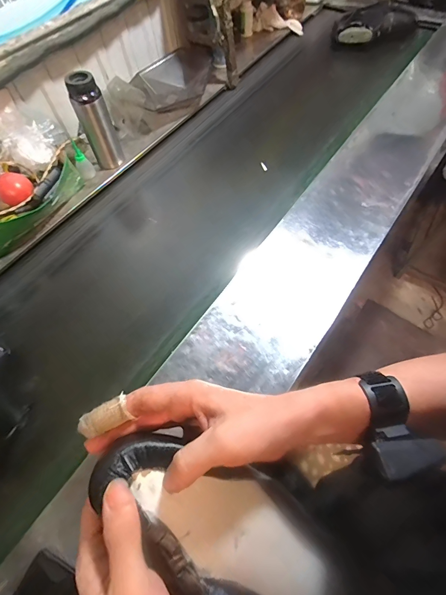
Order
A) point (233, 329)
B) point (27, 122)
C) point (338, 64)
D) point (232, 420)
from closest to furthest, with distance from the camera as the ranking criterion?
1. point (232, 420)
2. point (233, 329)
3. point (27, 122)
4. point (338, 64)

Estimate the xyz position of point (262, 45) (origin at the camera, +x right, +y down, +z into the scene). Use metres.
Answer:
(0.146, -0.918, 1.216)

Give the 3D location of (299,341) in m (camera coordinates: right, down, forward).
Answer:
(0.154, 0.089, 0.675)

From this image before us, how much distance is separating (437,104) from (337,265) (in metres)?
0.644

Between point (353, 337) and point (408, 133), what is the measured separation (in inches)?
33.08

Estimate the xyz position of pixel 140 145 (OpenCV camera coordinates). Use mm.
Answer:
(-250, -462, 1014)

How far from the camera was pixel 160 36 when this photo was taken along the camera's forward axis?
1088mm

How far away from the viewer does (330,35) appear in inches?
45.50

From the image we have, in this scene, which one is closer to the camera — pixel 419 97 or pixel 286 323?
pixel 286 323

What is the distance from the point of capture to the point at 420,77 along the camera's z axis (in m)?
1.032

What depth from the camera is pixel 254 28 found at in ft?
3.985

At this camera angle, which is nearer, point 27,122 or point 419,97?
point 27,122

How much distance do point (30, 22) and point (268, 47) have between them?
0.807 metres

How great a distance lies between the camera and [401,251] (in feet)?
5.136

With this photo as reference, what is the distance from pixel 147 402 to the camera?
0.879ft

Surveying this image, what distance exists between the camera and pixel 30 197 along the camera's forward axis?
0.780m

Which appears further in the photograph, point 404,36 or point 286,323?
point 404,36

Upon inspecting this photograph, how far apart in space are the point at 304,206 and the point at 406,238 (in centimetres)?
96.7

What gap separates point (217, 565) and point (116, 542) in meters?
0.089

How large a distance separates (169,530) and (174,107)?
112.2 centimetres

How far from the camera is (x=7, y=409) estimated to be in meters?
0.598

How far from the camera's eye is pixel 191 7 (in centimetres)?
101.8

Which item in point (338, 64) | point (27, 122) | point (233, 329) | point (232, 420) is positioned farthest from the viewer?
point (338, 64)
